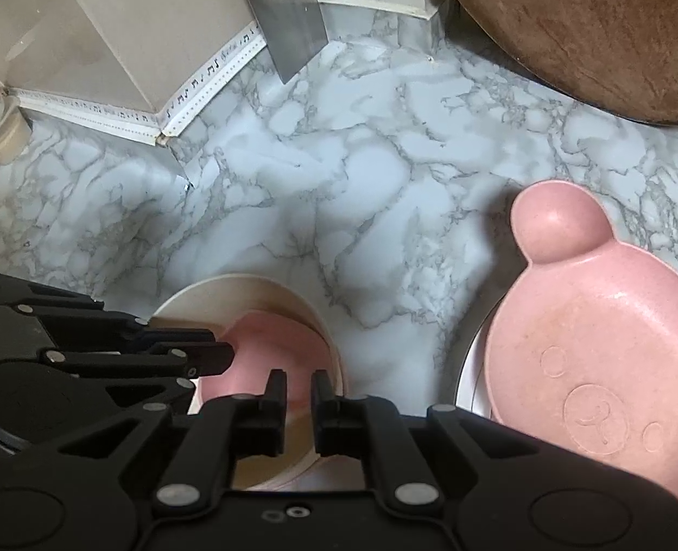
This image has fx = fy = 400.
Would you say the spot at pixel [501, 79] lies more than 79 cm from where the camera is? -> No.
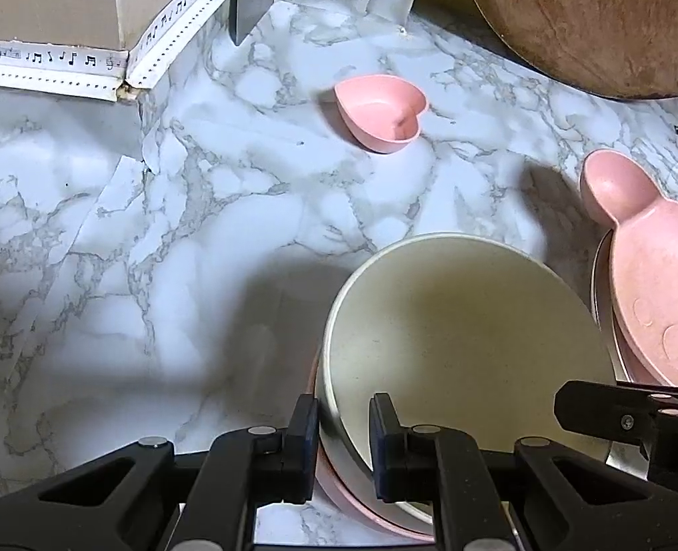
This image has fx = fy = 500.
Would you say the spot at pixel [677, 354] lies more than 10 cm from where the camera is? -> Yes.
